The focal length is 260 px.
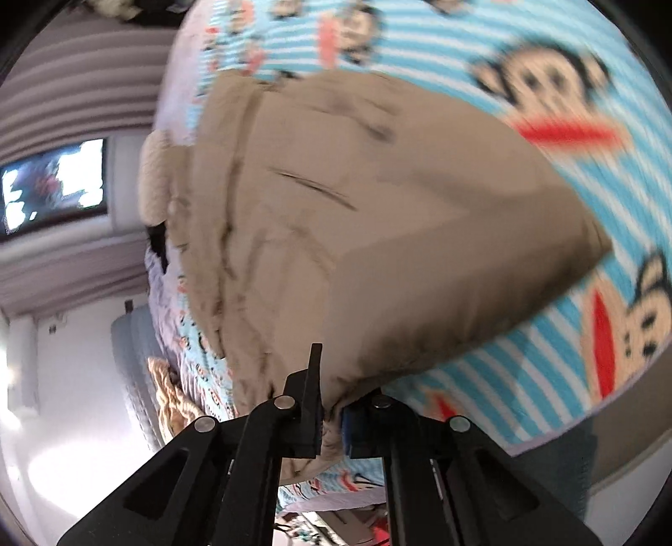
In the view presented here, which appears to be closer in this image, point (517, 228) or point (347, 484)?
point (517, 228)

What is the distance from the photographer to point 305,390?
88 mm

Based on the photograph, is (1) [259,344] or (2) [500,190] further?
(1) [259,344]

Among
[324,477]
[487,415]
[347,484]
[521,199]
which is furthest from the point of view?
[324,477]

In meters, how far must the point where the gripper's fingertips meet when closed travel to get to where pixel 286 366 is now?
0.12

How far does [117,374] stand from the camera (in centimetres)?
131.7

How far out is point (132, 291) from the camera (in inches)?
78.78

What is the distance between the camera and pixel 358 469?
0.690 ft

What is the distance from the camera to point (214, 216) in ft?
1.09

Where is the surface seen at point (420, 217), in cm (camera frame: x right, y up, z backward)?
(4.3, 3.3, -11.6)

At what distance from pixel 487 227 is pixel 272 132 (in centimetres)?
20.3

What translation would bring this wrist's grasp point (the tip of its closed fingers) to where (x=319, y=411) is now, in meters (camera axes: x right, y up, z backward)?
(-0.004, -0.005, 0.049)

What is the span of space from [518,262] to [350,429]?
0.291 ft

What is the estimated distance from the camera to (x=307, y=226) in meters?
0.19

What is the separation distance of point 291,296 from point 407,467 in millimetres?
172

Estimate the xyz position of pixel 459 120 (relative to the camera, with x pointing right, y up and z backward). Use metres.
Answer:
(0.063, 0.080, -0.094)

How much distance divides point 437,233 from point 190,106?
67.1 centimetres

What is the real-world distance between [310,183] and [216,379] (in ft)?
2.44

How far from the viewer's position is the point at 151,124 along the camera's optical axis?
47.00 inches

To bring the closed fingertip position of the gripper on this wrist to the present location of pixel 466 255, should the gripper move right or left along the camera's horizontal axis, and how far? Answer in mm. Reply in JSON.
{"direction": "right", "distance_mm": 57}

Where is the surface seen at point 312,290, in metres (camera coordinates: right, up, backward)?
(-0.012, -0.002, -0.188)

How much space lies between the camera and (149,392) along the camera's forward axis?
1.25m

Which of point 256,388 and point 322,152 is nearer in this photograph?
point 322,152

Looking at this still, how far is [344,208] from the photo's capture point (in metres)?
0.15

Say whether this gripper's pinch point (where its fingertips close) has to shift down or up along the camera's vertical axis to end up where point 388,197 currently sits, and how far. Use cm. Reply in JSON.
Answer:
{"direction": "up", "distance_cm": 8.4}

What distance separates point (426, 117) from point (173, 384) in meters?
1.43

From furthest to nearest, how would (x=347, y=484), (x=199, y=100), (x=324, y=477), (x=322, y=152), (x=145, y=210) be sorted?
(x=145, y=210) > (x=199, y=100) > (x=324, y=477) > (x=347, y=484) > (x=322, y=152)
